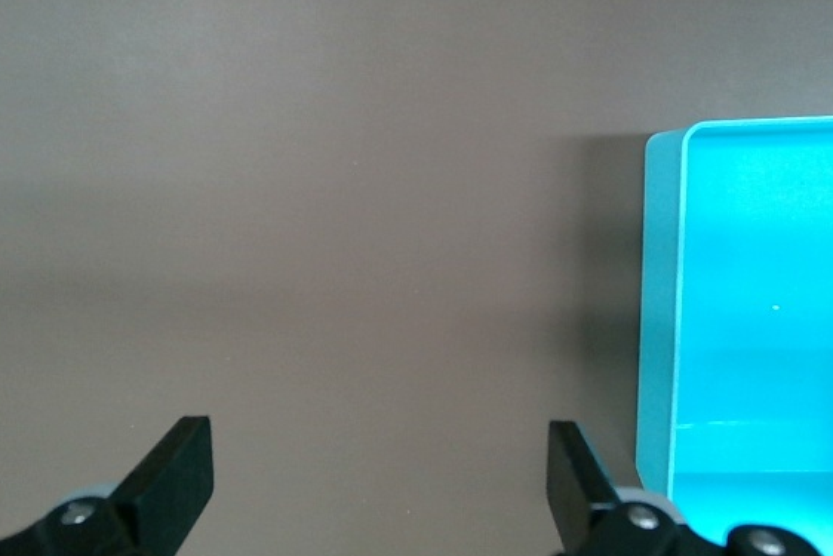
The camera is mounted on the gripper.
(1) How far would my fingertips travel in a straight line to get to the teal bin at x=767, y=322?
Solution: 0.435 m
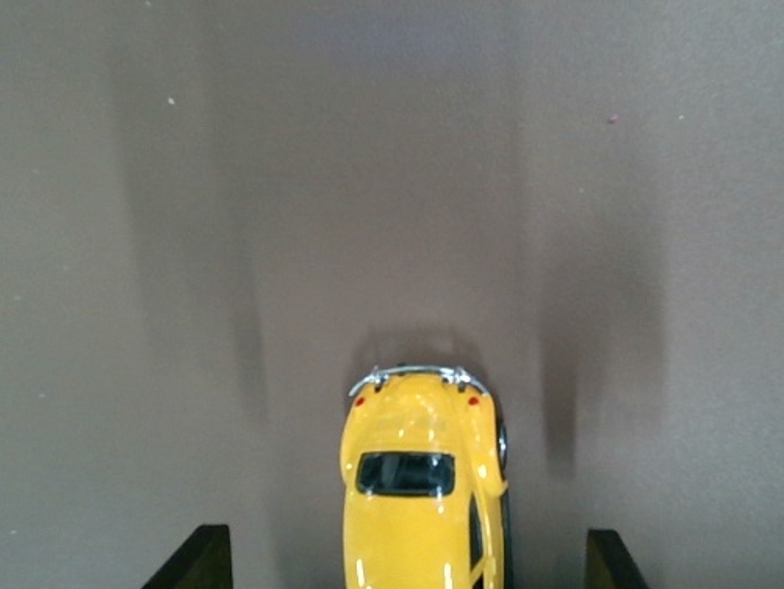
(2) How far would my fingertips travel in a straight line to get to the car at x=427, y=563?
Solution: 0.009 m
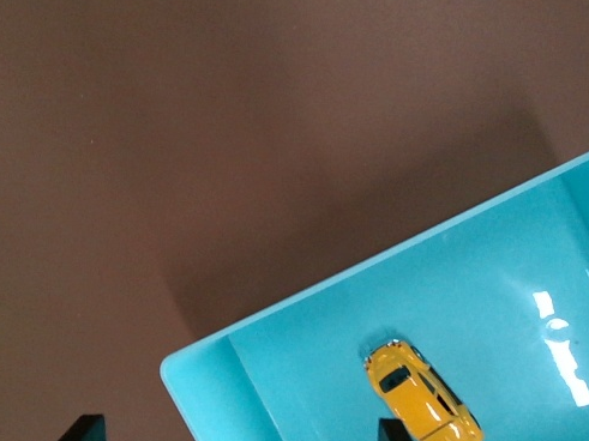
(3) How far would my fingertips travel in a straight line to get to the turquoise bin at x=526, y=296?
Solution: 0.276 m
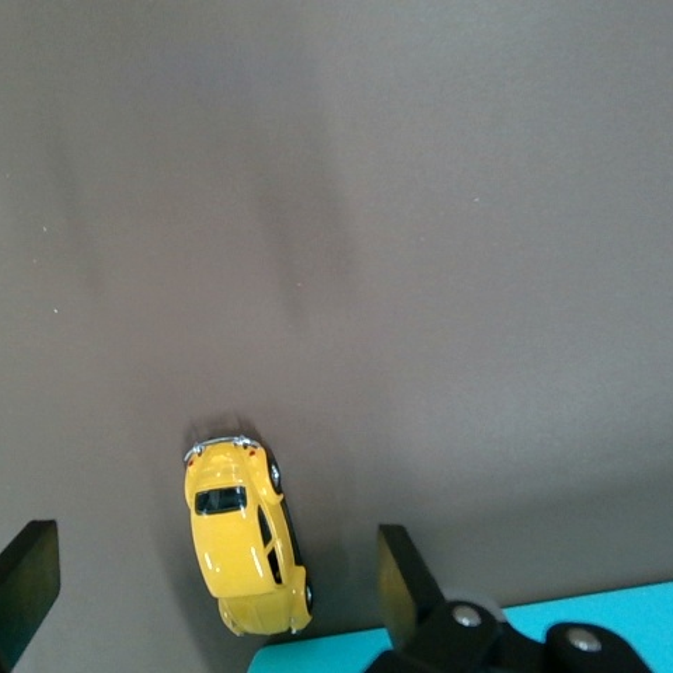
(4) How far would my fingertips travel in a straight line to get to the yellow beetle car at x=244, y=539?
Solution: 0.095 m
